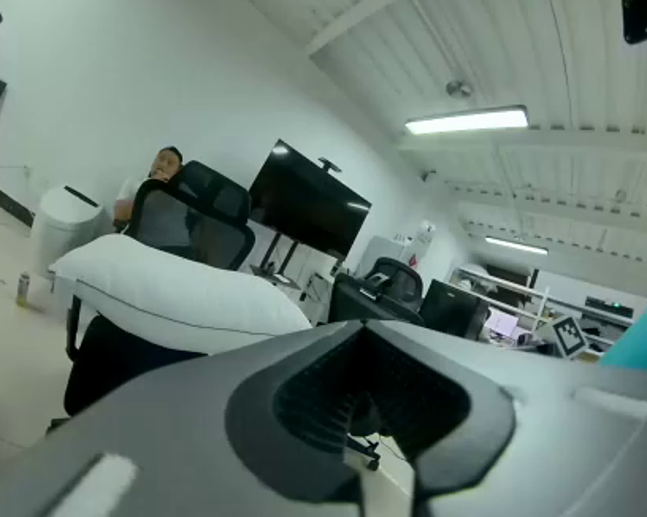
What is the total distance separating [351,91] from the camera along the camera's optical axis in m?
2.352

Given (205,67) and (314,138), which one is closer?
(205,67)

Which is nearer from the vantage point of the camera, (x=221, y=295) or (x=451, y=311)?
(x=221, y=295)

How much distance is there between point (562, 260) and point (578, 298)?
3.502 feet

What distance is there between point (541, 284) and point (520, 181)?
3.297 m

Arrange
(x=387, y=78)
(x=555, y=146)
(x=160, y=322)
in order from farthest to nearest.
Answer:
(x=387, y=78) > (x=555, y=146) > (x=160, y=322)

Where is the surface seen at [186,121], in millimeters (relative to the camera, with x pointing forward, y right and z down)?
(1732, -1211, -1092)

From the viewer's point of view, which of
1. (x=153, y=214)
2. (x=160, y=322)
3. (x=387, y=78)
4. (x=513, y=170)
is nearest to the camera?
(x=160, y=322)

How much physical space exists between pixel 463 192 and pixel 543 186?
1368mm

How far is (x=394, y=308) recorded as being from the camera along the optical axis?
0.951 m

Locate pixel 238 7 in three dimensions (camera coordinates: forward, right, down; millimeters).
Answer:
(1495, -945, -2278)

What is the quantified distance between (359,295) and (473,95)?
207.7cm

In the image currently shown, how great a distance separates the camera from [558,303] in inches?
144.50

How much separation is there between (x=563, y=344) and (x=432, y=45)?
219.2 centimetres

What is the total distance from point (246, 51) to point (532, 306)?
6.691 metres

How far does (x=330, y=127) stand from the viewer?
2392mm

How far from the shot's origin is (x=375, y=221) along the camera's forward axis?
3112 mm

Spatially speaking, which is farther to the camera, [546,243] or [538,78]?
[546,243]

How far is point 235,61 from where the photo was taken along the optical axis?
1717mm

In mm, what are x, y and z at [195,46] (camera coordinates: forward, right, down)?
(1509, -1214, -1738)

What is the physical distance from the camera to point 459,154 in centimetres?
255.9

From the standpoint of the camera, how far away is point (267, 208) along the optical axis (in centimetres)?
198.0

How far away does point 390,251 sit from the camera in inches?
112.64
